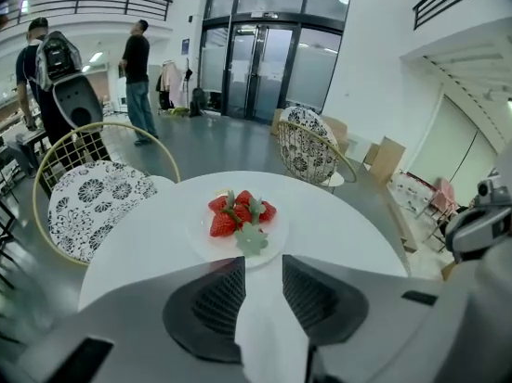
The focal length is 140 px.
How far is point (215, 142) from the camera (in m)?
2.292
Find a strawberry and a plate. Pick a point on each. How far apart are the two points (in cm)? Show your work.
Strawberry: at (223, 223), depth ≈ 17.4 cm
Plate: at (210, 248), depth ≈ 15.8 cm
Difference in the image plane ≈ 3.1 cm
Depth difference = 17.4 - 15.8 = 1.6 cm
Distance = √(difference in the image plane² + depth difference²) = √(3.1² + 1.6²) = 3.5 cm
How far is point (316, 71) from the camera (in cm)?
246.0
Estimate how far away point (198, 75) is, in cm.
301.9
